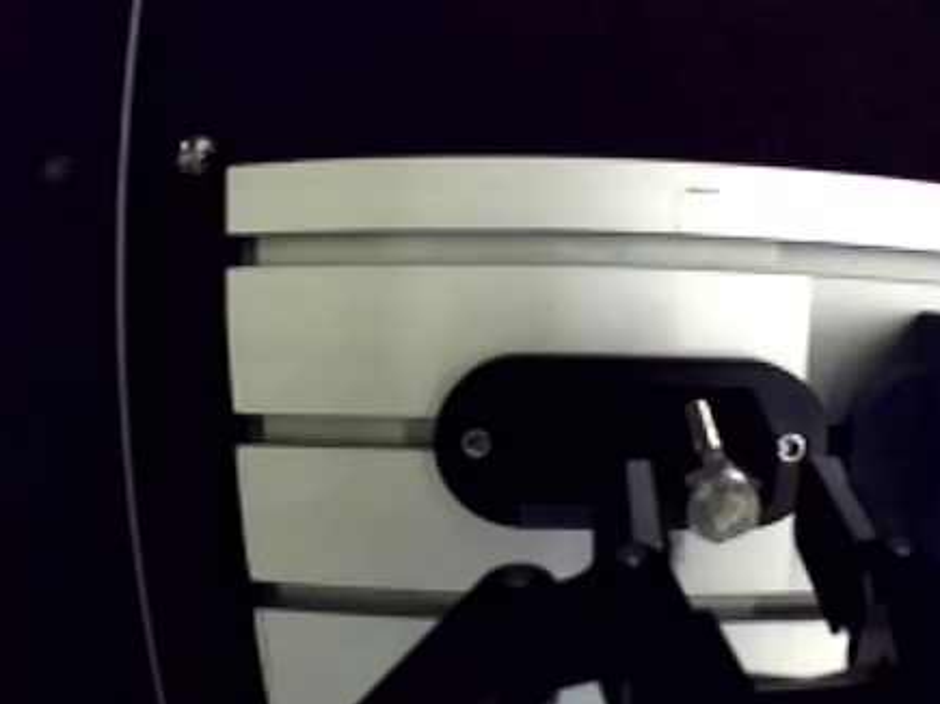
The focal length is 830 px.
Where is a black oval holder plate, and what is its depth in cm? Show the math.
Location: (573, 413)
Edges: (435, 441), (826, 441)
Apparent size = 826 - 435 = 391 px
Physical size ≈ 10.1 cm
Distance from the camera = focal length * physical size / apparent size = 830 * 10.1 / 391 = 21.4 cm
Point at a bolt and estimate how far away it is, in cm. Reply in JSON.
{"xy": [476, 439], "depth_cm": 21.0}
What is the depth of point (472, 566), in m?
0.228
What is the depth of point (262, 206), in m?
0.209
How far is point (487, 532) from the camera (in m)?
0.226
